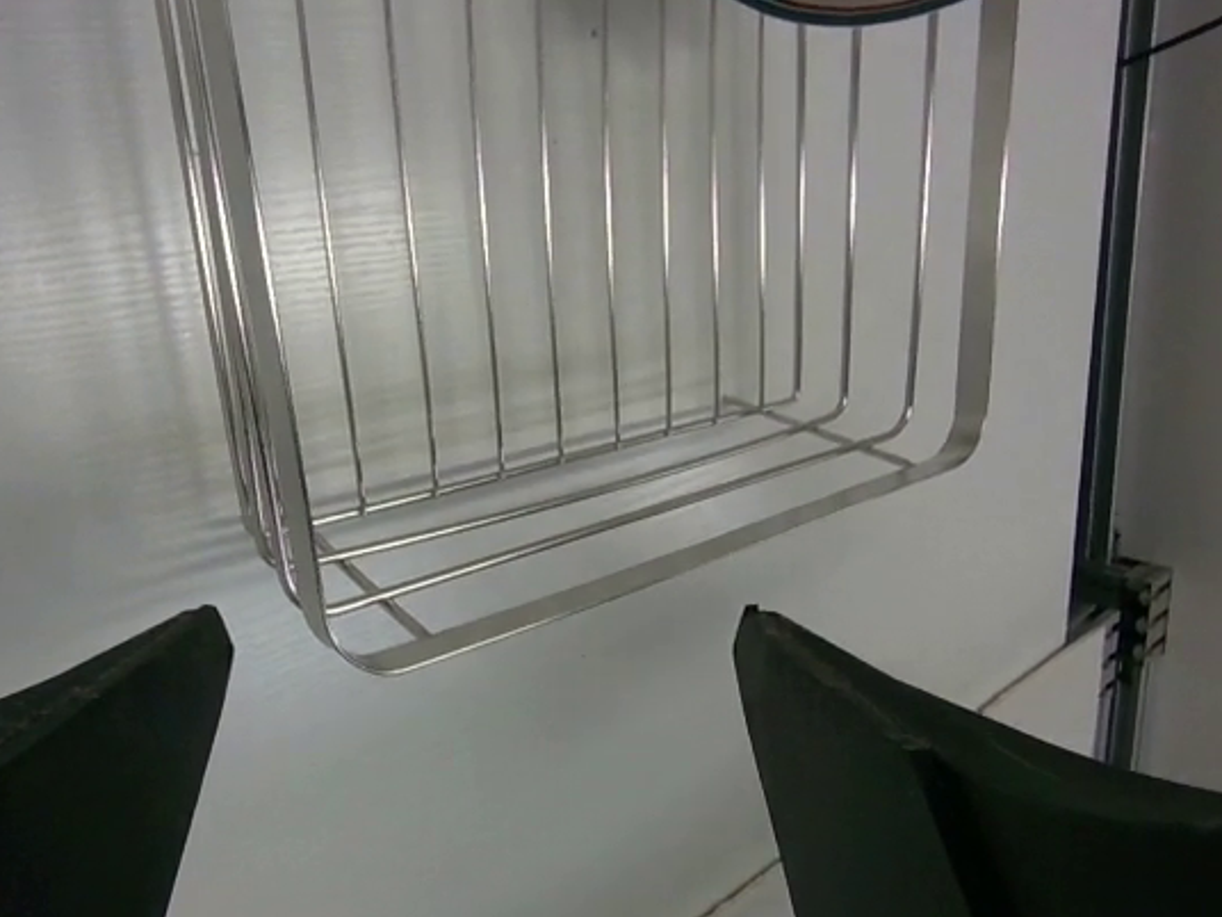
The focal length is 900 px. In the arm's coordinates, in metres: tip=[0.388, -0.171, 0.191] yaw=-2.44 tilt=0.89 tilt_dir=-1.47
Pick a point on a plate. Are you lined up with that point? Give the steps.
Plate: at (819, 7)
Spot straight below the gripper: (289, 546)
Gap right in the picture ≈ 0.199 m
Gap up in the picture ≈ 0.162 m
Picture right, in the arm's axes = (cos(yaw), sin(yaw)) = (cos(-2.44), sin(-2.44)) = (-0.764, -0.645)
Picture up, in the arm's axes = (-sin(yaw), cos(yaw)) = (0.645, -0.764)
Move = gap right × picture right + gap up × picture up = 0.199 × (-0.764, -0.645) + 0.162 × (0.645, -0.764) = (-0.048, -0.252) m
Target = tip + move = (0.388, -0.171) + (-0.048, -0.252) = (0.340, -0.423) m
Distance to move = √((-0.048)² + (-0.252)²) = 0.257 m
Lined up (within 0.02 m)? 0.257 ≥ 0.02, so no
